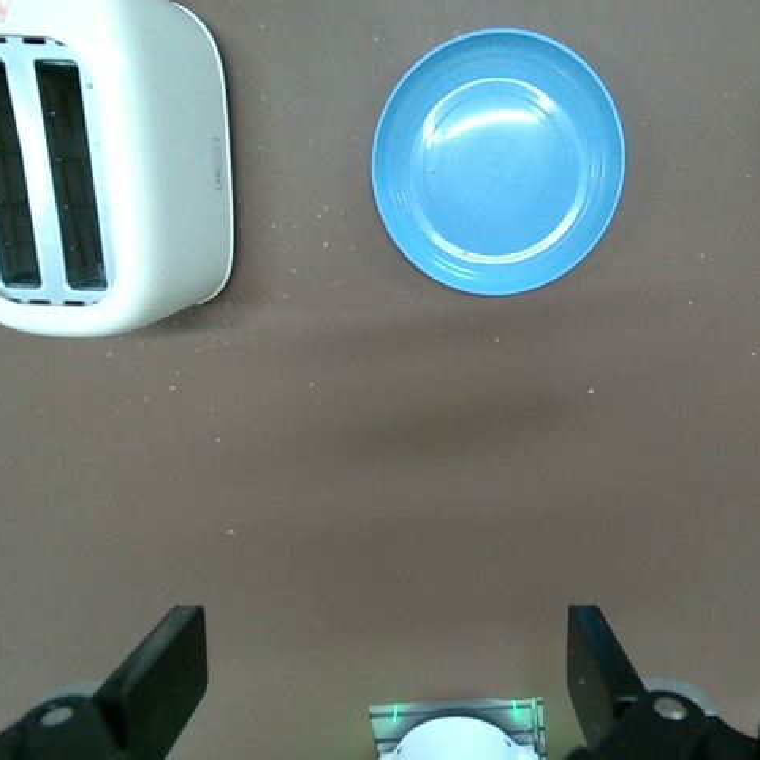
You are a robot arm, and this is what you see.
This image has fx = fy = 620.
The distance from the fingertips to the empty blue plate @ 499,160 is 41.8 cm.
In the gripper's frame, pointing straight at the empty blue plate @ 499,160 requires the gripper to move up.
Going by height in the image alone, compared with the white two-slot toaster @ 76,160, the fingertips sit lower.
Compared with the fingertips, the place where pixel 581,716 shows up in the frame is lower.
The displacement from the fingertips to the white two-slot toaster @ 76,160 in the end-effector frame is 21.1 cm left, 18.5 cm up and 23.5 cm forward.
